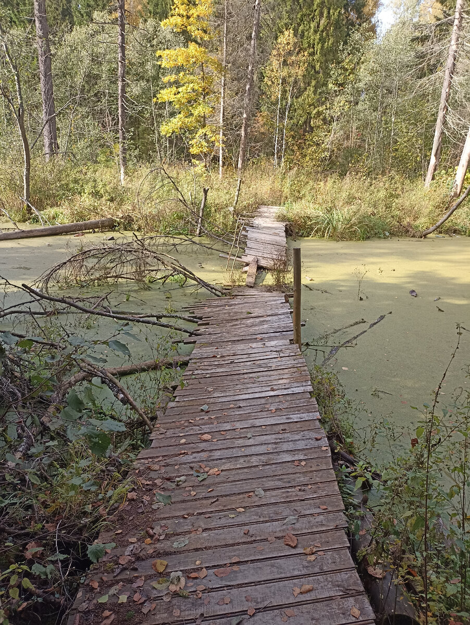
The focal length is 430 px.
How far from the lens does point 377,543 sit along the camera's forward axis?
57.2 inches

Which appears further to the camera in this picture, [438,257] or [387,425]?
[438,257]

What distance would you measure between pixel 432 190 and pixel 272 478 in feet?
32.3

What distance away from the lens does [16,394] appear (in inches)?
80.1

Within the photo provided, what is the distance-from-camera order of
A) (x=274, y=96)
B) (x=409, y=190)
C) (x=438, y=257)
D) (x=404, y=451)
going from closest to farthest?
(x=404, y=451) → (x=438, y=257) → (x=409, y=190) → (x=274, y=96)

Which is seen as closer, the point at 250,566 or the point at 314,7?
the point at 250,566

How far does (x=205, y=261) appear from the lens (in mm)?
5984

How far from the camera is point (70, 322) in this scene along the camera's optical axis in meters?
3.71

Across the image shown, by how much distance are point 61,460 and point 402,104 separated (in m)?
15.3

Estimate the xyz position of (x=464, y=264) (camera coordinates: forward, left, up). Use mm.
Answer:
(6184, -3324, 700)

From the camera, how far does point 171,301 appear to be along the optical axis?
14.6 ft

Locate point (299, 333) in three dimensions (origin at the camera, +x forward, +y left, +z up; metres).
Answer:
(3.15, -0.48, -0.16)

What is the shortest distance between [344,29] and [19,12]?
1184 cm

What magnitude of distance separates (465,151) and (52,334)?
35.0 feet

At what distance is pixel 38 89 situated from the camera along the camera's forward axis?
42.3 feet

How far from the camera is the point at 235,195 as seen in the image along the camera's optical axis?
8195 millimetres

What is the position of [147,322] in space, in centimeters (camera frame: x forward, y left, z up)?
(330, 68, -8)

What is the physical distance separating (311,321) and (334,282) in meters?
1.33

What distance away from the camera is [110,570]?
4.51ft

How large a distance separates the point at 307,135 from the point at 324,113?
3.01ft

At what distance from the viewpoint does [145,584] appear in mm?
1321

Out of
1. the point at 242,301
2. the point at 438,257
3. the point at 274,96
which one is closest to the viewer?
the point at 242,301
